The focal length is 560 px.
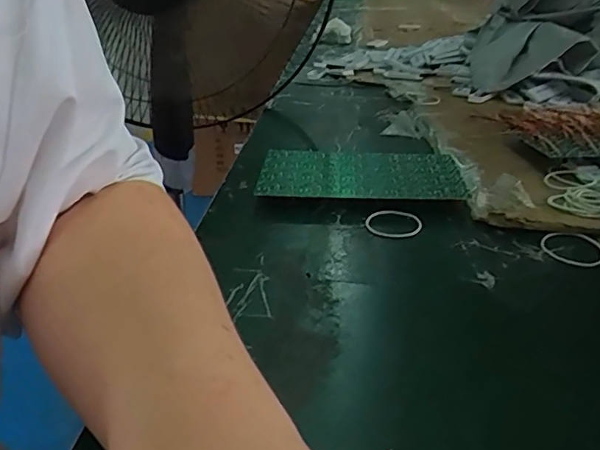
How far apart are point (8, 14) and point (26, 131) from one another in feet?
0.15

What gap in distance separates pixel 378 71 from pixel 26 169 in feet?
2.35

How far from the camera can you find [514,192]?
18.28 inches

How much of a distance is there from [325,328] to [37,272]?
15.8 cm

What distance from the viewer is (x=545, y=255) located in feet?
1.30

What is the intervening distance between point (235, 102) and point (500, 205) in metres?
1.54

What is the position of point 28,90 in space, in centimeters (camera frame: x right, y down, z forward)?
(-11.2, -5.5, 22.9)

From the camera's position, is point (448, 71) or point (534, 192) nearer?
point (534, 192)

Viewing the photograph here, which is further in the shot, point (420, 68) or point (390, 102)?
point (420, 68)

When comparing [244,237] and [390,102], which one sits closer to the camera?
[244,237]

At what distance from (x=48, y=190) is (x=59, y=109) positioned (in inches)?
1.80

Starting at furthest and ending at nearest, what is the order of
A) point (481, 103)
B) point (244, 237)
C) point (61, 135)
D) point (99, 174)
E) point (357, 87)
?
1. point (357, 87)
2. point (481, 103)
3. point (244, 237)
4. point (99, 174)
5. point (61, 135)

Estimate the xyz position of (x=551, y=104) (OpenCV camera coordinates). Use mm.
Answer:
(317, -151, 700)

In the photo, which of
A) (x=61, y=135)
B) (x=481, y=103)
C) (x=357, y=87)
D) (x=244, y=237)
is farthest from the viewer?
(x=357, y=87)

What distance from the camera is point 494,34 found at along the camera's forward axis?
0.87 metres

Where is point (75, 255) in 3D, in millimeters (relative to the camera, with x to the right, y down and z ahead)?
(-105, 14, 260)

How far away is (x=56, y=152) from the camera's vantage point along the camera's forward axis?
252 millimetres

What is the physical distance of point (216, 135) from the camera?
212.1 centimetres

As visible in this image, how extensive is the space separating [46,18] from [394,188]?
31.2 cm

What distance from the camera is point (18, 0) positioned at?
0.740 feet

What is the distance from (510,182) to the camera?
48.3 cm

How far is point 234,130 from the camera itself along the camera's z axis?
2.13m

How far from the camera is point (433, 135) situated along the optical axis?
62.1 centimetres
